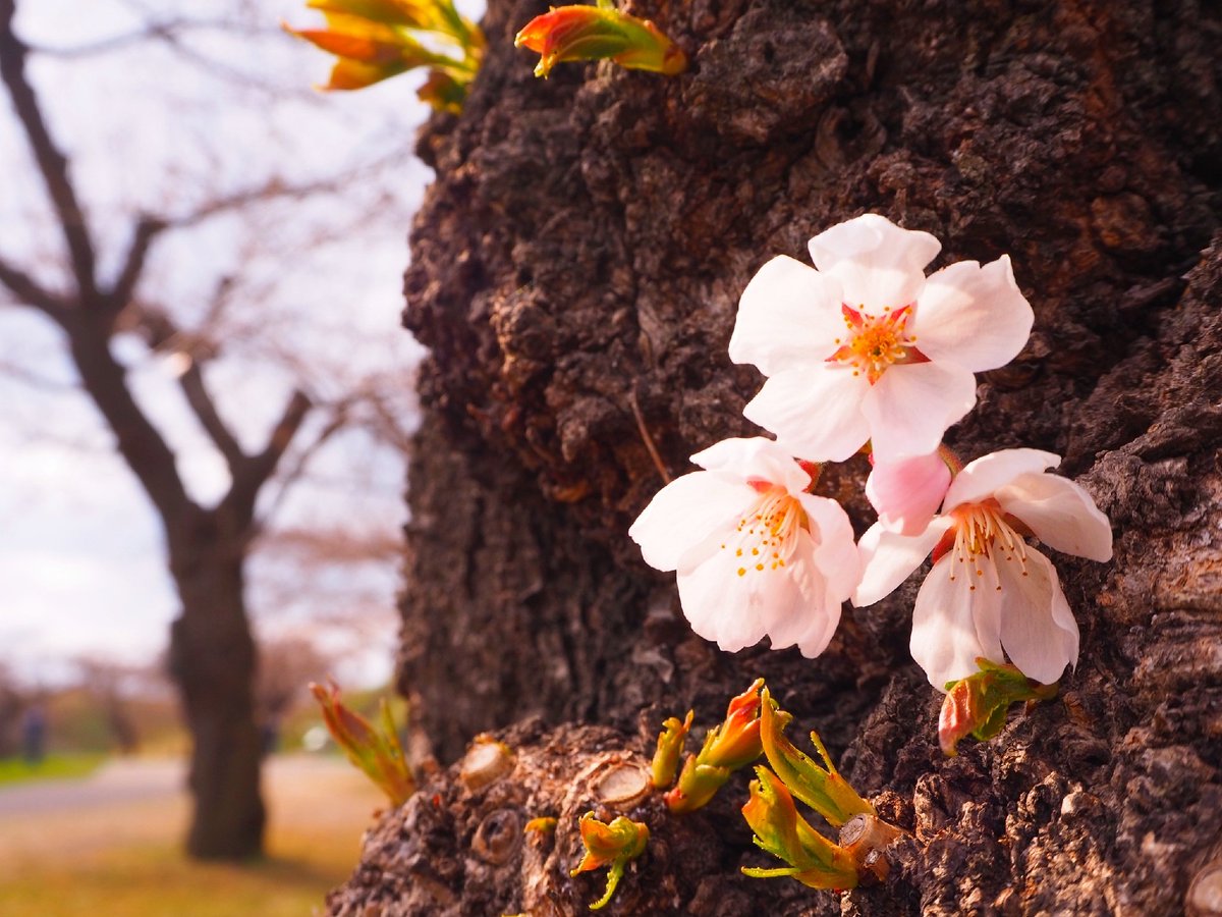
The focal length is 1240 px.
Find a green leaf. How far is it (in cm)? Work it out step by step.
Position in the image: (807, 769)
Edge pixels: (760, 703), (849, 818)
Span in pixels = √((849 - 760)² + (818 - 703)²) = 145 px
Physical span ≈ 1.8 cm
Distance from the camera = focal length × physical span / span in pixels = 1240 × 1.8 / 145 = 15.4 cm
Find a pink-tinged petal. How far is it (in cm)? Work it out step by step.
Position in the image: (814, 411)
Edge pixels: (751, 399), (866, 422)
Span in pixels = √((866 - 751)² + (422 - 399)²) = 117 px
Physical span ≈ 1.4 cm
Distance from the camera = focal length × physical span / span in pixels = 1240 × 1.4 / 117 = 14.8 cm
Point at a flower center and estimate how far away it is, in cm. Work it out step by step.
Position in the image: (983, 543)
Edge pixels: (935, 561), (1020, 522)
Span in pixels = √((1020 - 935)² + (561 - 522)²) = 94 px
Physical span ≈ 1.1 cm
Distance from the camera = focal length × physical span / span in pixels = 1240 × 1.1 / 94 = 14.5 cm
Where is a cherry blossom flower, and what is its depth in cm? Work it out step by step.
Position in the image: (874, 341)
Edge pixels: (734, 361), (1028, 305)
Span in pixels = √((1028 - 734)² + (361 - 305)²) = 299 px
Physical span ≈ 3.5 cm
Distance from the camera = focal length × physical span / span in pixels = 1240 × 3.5 / 299 = 14.5 cm
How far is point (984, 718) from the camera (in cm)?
14.0
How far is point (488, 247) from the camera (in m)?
0.209
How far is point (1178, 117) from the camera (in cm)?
16.7
